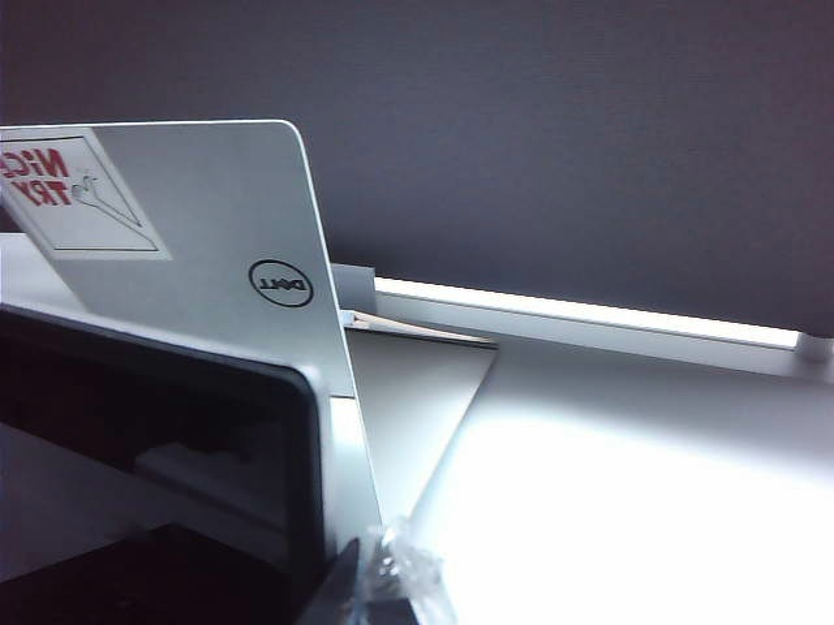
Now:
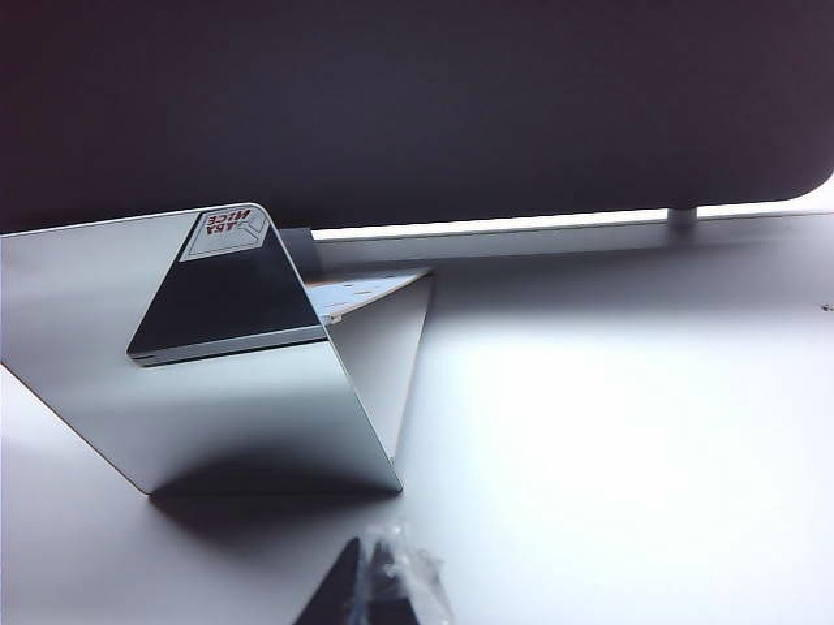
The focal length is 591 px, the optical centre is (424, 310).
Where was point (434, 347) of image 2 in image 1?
[477, 422]
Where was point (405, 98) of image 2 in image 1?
[511, 140]
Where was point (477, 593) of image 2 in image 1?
out of view
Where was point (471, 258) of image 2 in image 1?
[545, 341]
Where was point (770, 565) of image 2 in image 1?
out of view
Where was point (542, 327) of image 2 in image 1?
[617, 432]
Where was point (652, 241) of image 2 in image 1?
[775, 368]
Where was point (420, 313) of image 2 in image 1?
[472, 385]
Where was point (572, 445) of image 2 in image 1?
[633, 588]
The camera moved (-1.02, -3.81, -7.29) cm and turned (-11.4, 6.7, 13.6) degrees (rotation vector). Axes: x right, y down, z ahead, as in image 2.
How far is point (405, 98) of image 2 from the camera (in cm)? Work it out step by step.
Same point in image 1: (511, 140)
Lens distortion: small
With the camera's turn undone = (511, 140) rotated by (11.4, -6.7, -13.6) degrees = (386, -3)
Disparity in y = -3 - 98 = -101 px
Pixels from centre = -3 - 310 = -313 px
Depth = (focal length × move down - pixels from centre × move ahead) / disparity = (591 × (-3.81) - (-313) × (-7.29)) / (-101) = (-2251.71 - 2281.77) / (-101) = -4533.48 / (-101) = 44.9 cm
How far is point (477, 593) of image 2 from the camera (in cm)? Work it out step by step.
Same point in image 1: out of view, so can't triangulate
Estimated depth ≈ 34.2 cm
